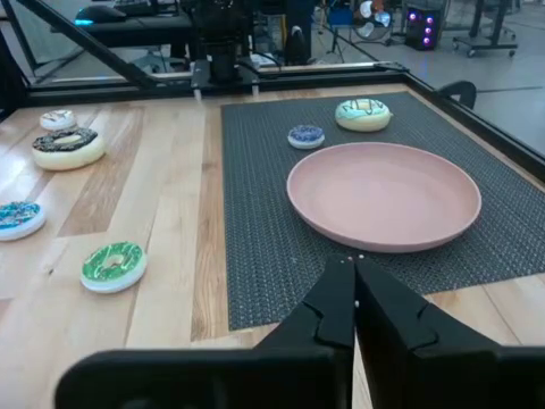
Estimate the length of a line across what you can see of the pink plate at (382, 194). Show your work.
True size ≈ 18.6 cm
Edge pixels: (290, 198), (480, 198)
Size in pixels = 480 - 290 = 190 px
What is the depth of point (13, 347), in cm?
25.4
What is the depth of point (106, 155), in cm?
49.4
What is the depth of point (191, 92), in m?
0.688
